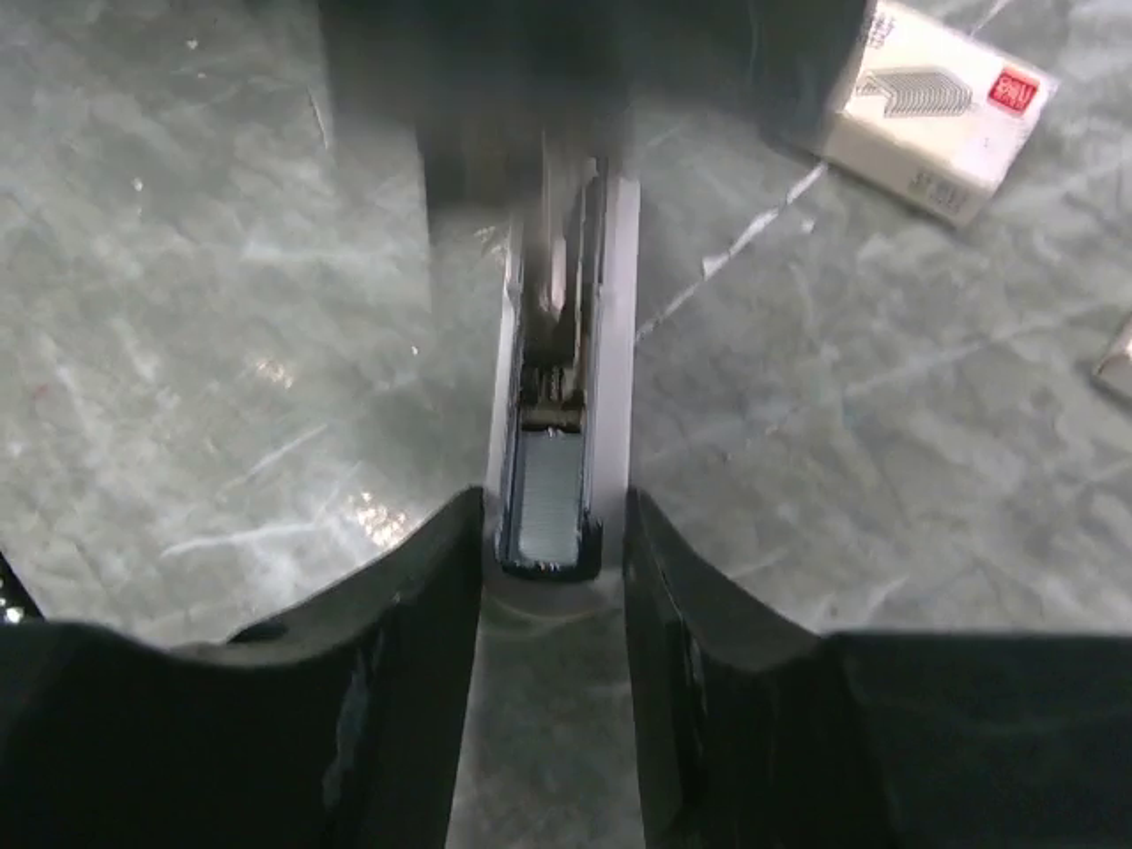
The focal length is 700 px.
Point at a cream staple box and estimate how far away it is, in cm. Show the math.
Pixel: (933, 124)
Edge pixels: (857, 77), (1015, 157)
Size in the image = √((1015 - 857)² + (157 - 77)²) = 177 px
Physical size ≈ 3.7 cm
Distance = focal length × physical size / size in the image = 700 × 3.7 / 177 = 14.6 cm
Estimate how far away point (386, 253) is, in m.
0.172
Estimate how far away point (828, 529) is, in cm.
14.8
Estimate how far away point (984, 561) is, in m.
0.144
